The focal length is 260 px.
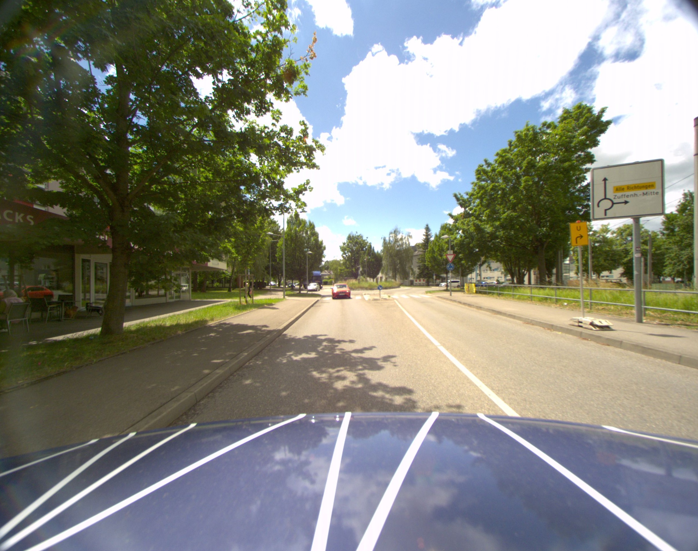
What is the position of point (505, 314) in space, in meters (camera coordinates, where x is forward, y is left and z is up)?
(10.31, -6.26, -1.59)

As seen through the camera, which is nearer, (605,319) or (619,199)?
(619,199)

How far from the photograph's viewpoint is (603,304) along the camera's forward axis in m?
9.97

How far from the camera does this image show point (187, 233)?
22.7 ft

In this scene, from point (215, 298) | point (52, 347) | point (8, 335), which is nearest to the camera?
point (52, 347)

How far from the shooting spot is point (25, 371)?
434 centimetres

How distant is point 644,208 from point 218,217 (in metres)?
11.2

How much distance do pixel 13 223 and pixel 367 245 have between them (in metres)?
71.8

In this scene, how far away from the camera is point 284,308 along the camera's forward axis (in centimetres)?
1489

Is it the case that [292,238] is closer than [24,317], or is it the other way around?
[24,317]

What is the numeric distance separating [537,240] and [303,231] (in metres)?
23.6

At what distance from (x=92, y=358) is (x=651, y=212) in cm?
1371

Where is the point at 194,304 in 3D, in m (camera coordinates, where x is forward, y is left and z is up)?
(18.29, 10.99, -2.10)

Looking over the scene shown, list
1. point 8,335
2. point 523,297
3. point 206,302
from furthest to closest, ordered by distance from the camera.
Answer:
1. point 206,302
2. point 523,297
3. point 8,335

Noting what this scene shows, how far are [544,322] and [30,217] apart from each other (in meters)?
15.7

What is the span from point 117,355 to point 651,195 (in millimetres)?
13524

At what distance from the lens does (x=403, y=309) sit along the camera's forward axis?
14.4m

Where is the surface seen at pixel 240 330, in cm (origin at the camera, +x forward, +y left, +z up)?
(828, 352, -179)

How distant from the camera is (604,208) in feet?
24.0

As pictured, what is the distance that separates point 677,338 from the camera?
5.89 metres

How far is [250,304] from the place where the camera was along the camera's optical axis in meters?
17.1

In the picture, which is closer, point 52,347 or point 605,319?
point 52,347

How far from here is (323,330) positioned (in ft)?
29.3
